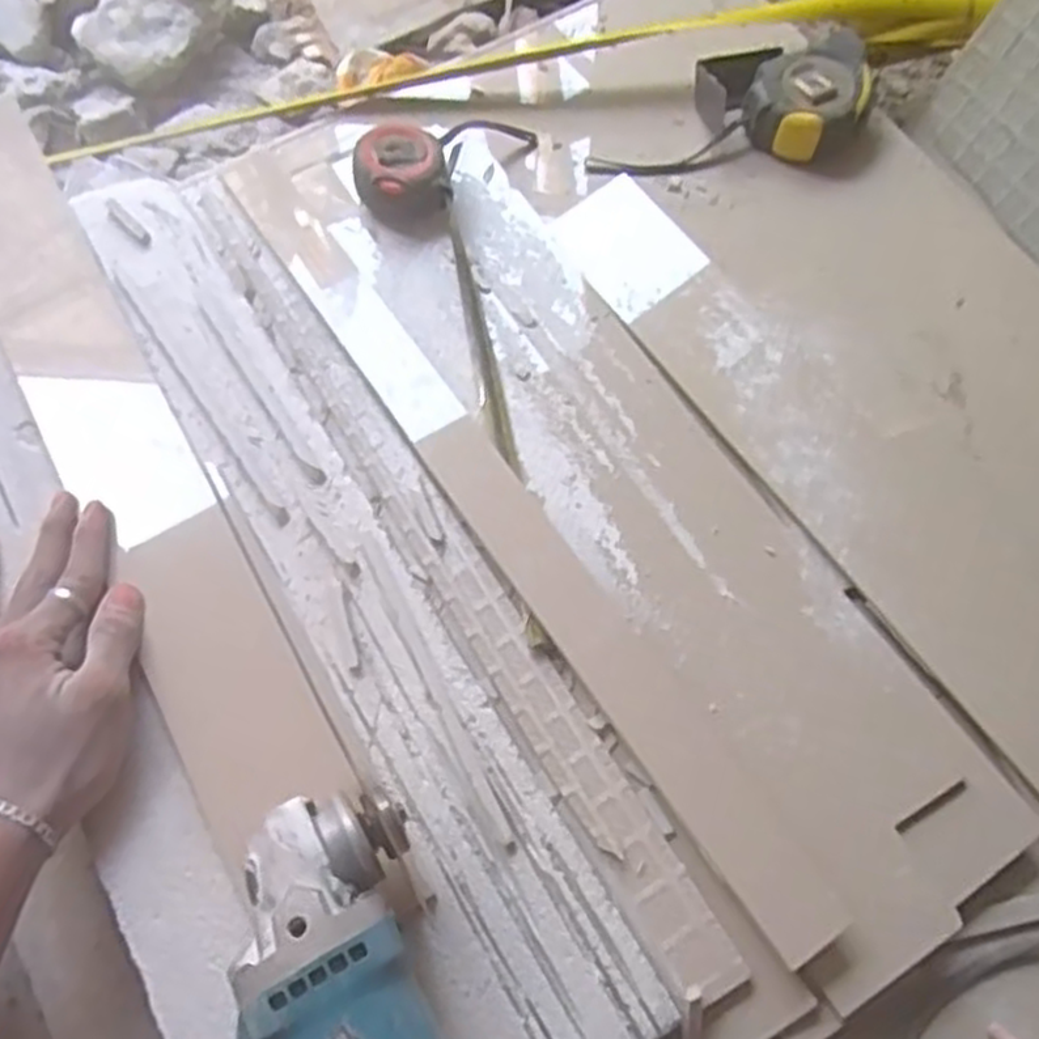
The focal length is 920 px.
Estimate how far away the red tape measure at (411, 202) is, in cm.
58.2
